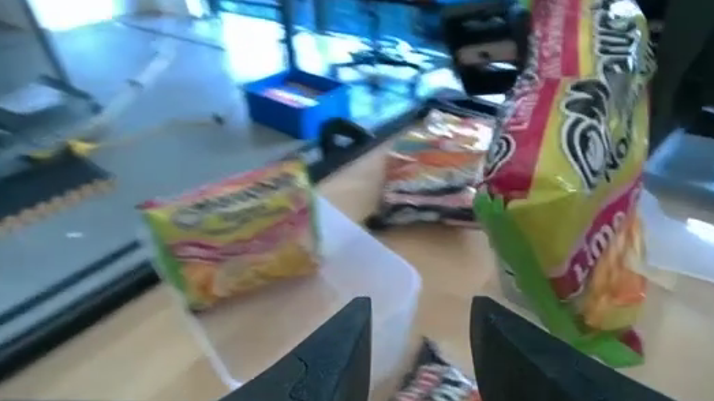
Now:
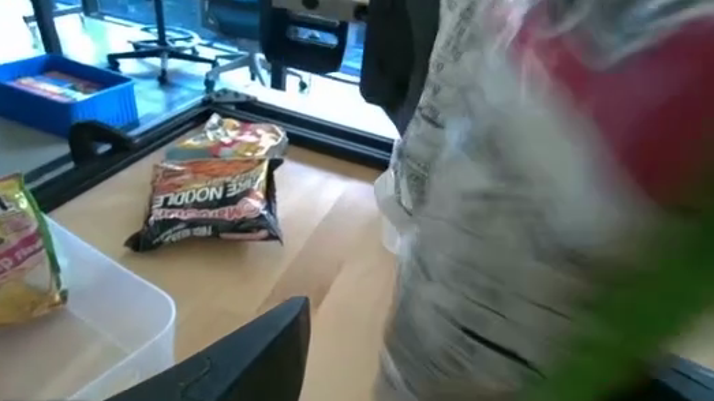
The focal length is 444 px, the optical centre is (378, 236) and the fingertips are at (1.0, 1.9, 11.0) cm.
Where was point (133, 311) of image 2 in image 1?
[375, 279]
